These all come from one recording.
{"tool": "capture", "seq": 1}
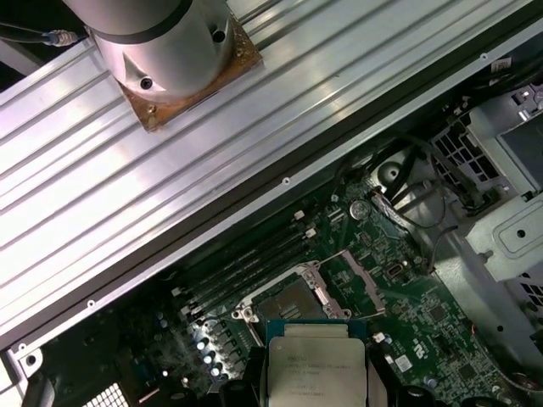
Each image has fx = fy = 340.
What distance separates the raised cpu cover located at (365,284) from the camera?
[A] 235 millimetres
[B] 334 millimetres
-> B
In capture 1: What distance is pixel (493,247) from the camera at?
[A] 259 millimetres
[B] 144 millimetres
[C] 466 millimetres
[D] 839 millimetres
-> A
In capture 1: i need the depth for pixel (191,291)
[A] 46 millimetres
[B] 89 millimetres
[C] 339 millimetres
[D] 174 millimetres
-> C
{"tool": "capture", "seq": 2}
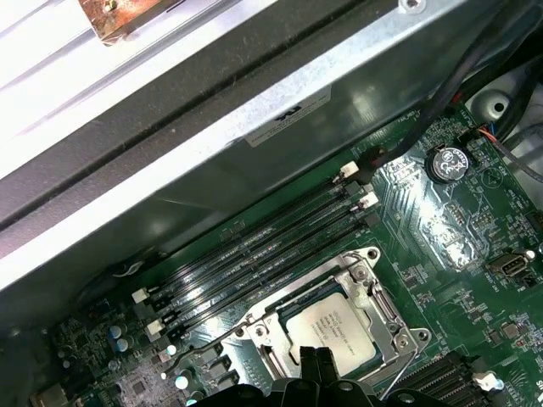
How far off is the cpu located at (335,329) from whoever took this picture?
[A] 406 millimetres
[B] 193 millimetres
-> B
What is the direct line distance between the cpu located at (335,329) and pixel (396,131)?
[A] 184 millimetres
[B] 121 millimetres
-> B
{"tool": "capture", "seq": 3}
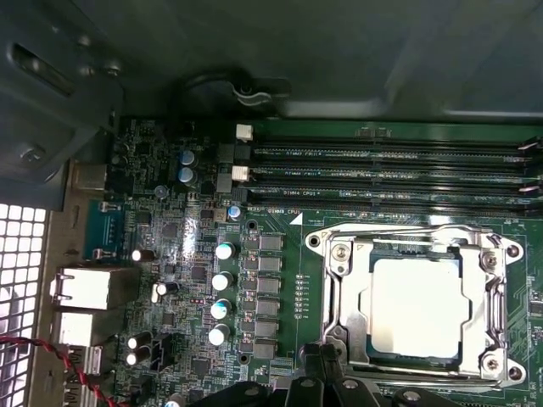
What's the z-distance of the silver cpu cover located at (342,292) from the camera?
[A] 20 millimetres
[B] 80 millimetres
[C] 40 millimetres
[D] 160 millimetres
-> D
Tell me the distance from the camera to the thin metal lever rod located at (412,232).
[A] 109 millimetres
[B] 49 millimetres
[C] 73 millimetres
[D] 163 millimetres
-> D
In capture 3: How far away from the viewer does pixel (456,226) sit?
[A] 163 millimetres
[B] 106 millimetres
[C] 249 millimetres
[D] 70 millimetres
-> A
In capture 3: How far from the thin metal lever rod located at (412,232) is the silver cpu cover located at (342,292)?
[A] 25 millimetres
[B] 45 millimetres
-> B
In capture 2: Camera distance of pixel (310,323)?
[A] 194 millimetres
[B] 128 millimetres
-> A
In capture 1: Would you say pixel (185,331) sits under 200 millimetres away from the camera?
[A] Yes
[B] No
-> B
